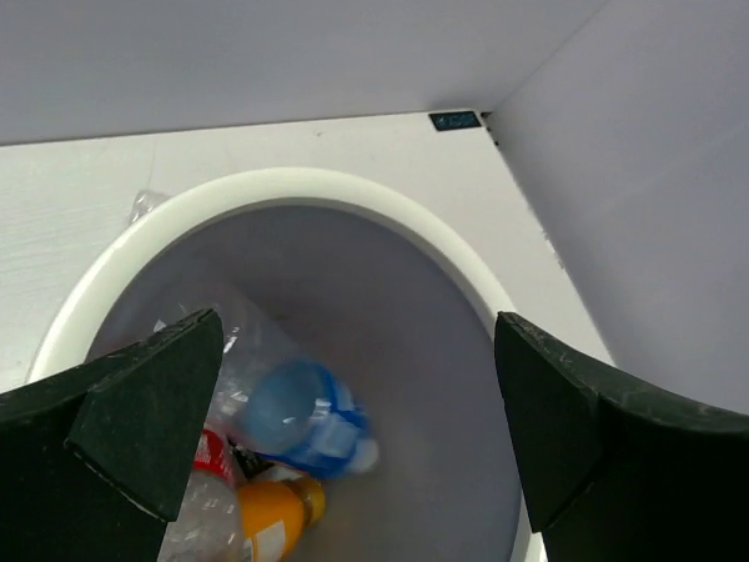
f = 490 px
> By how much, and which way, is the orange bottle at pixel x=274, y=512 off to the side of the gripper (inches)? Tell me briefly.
2.3 inches left, more or less.
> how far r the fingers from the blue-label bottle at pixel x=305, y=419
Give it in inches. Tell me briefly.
Close to 8.1 inches.
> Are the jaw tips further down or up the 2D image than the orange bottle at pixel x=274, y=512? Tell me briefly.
The jaw tips are further up in the 2D image.
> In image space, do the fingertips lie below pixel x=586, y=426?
No.
